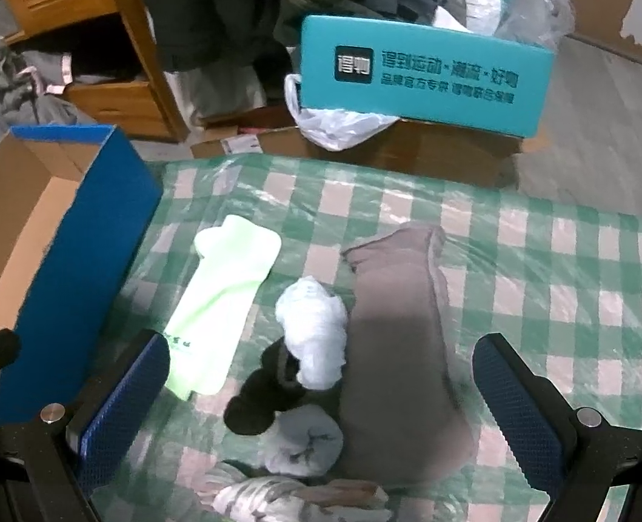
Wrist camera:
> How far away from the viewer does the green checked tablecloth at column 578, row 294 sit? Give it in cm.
About 30.2 centimeters.
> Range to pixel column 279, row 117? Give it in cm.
About 79.0 centimeters.
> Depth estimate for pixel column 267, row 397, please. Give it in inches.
About 10.5 inches.
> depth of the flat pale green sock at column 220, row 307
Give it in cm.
About 31.8 centimeters.
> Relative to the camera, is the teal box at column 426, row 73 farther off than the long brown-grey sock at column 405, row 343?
Yes.
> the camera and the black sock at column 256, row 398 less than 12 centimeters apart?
No.
